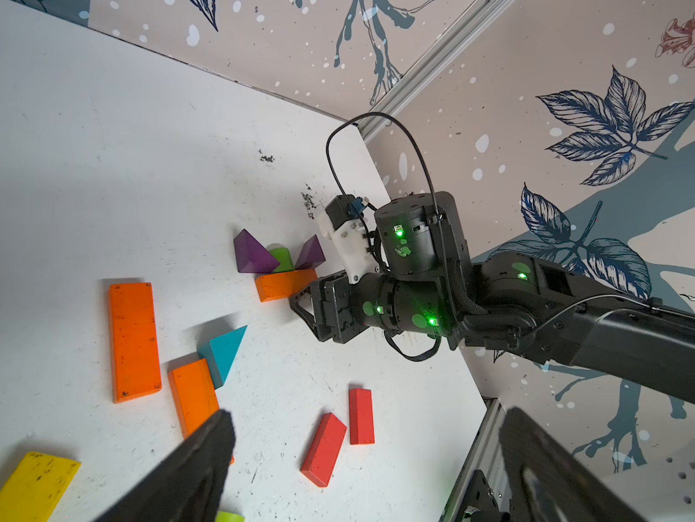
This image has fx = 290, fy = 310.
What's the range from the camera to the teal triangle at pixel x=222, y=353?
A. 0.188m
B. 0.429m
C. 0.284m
C
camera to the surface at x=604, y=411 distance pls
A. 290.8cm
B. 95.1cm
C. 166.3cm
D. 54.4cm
D
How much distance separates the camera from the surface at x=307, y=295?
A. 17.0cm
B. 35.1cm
B
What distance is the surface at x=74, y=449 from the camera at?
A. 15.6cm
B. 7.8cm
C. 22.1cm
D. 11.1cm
C
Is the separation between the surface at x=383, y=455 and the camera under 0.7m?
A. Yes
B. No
A
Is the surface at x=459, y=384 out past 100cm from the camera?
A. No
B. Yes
A
